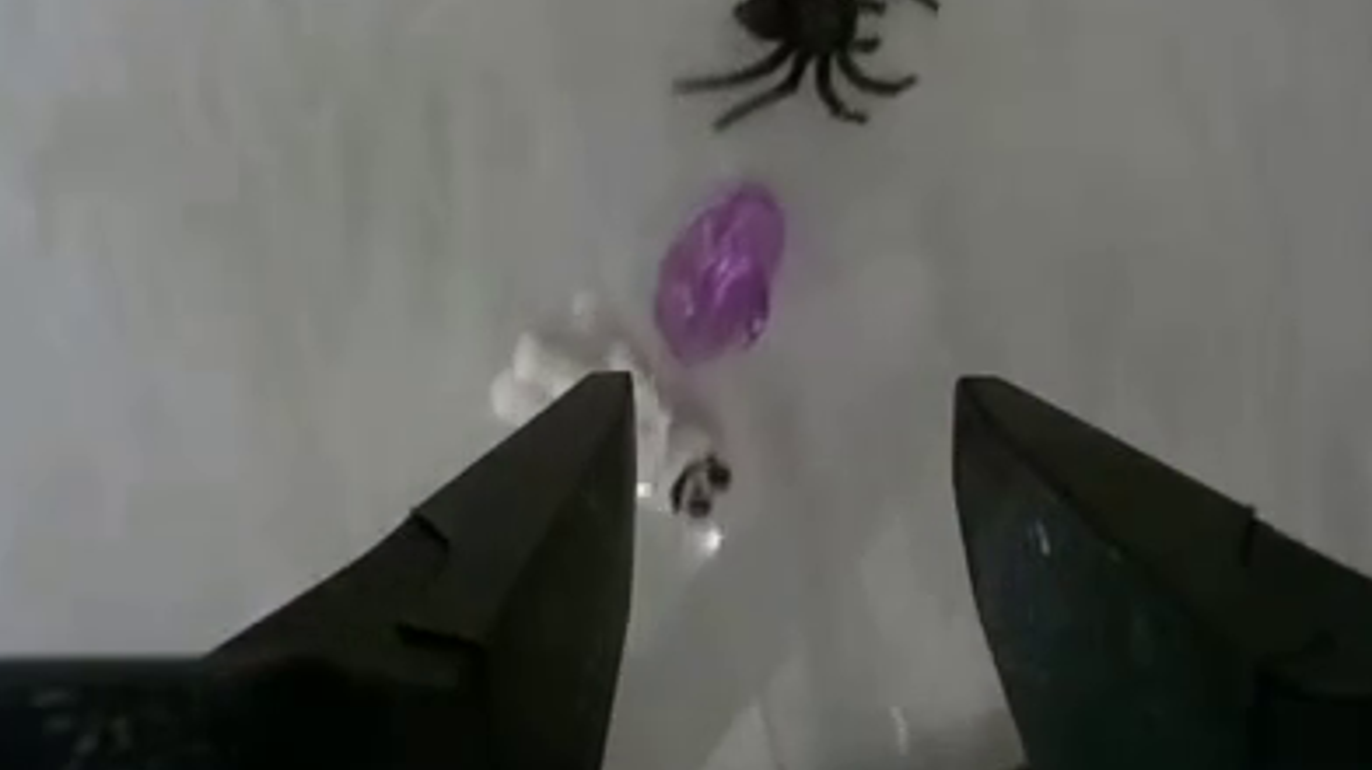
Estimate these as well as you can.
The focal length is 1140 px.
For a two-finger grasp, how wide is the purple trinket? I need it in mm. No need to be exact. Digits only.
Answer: 15
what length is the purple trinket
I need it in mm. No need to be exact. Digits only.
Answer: 24
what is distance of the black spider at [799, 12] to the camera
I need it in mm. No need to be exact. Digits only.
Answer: 144
